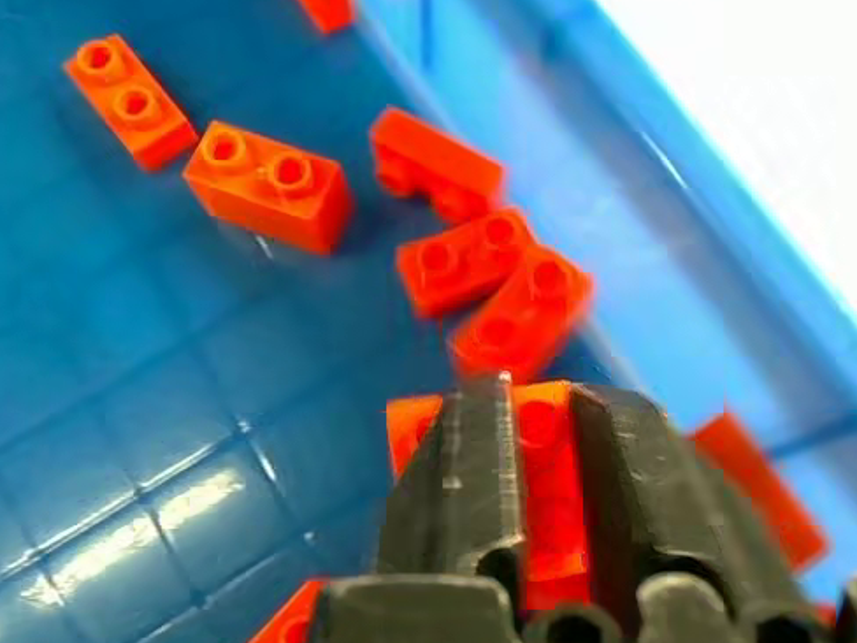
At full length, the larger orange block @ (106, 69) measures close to 3.4 cm.
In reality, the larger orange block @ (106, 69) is 1.5 cm wide.
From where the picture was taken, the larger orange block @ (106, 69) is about 16.5 cm away.
